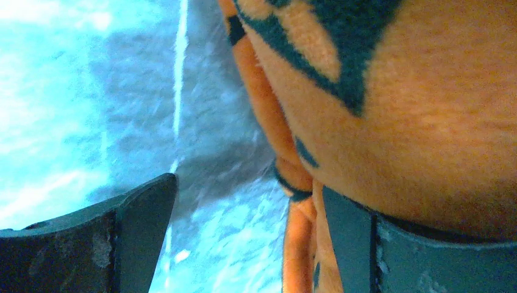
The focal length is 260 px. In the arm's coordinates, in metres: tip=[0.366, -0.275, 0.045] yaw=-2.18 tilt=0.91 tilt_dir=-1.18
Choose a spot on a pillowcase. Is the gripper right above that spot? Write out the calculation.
Pillowcase: pixel (395, 122)
Going straight down, the gripper lands at: (225, 169)
Gap right in the image ≈ -0.004 m
Gap up in the image ≈ 0.037 m
Image right, in the arm's axes = (cos(yaw), sin(yaw)) = (cos(-2.18), sin(-2.18)) = (-0.572, -0.820)
Image up, in the arm's axes = (-sin(yaw), cos(yaw)) = (0.820, -0.572)
Move = gap right × image right + gap up × image up = -0.004 × (-0.572, -0.820) + 0.037 × (0.820, -0.572) = (0.033, -0.018) m
Target = tip + move = (0.366, -0.275) + (0.033, -0.018) = (0.399, -0.293) m
Distance to move = √(0.033² + (-0.018)²) = 0.038 m
Lined up (within 0.02 m)? 0.038 ≥ 0.02, so no
